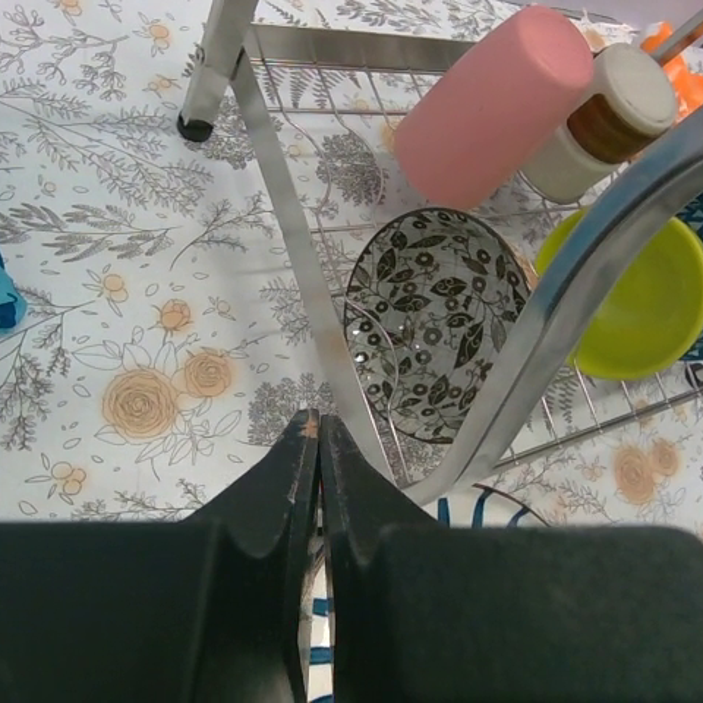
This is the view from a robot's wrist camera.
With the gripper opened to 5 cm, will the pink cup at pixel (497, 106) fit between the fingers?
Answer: No
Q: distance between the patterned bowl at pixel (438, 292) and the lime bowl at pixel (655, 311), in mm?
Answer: 139 mm
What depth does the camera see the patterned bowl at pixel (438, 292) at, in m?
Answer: 0.331 m
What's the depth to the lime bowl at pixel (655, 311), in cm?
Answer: 35.0 cm
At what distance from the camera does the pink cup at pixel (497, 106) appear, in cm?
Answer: 31.2 cm
